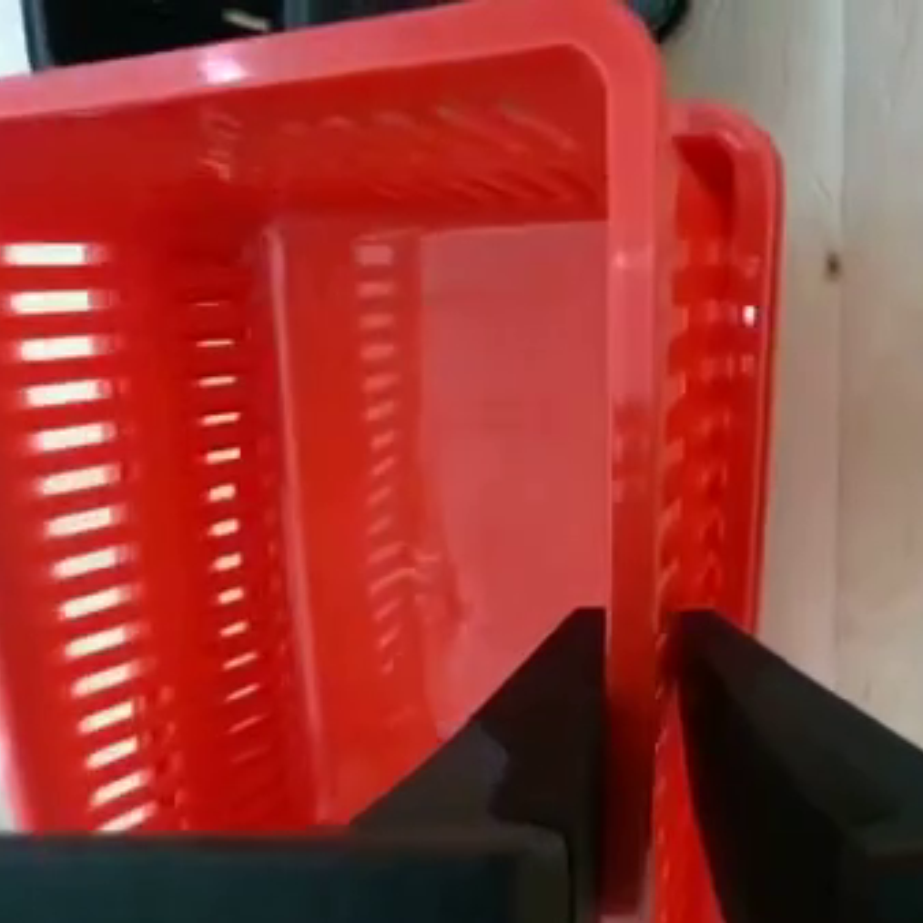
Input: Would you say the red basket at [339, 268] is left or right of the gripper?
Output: left
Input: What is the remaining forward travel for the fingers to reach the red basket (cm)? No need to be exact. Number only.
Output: 8
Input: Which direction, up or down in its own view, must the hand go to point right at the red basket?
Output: up
